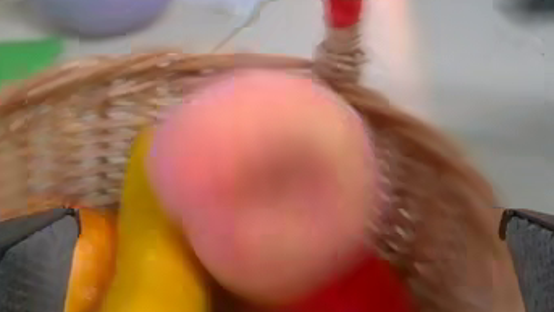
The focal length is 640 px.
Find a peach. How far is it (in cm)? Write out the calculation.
Pixel: (260, 165)
Edges: (210, 85), (337, 274)
Size in pixels = √((337 − 210)² + (274 − 85)²) = 228 px
Actual size ≈ 7.5 cm
Depth = focal length × actual size / size in pixels = 640 × 7.5 / 228 = 21.1 cm
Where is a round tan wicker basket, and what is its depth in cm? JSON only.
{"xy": [46, 138], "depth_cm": 26.0}
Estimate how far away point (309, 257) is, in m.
0.203
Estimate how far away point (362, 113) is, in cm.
24.8
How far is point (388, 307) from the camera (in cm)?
21.7
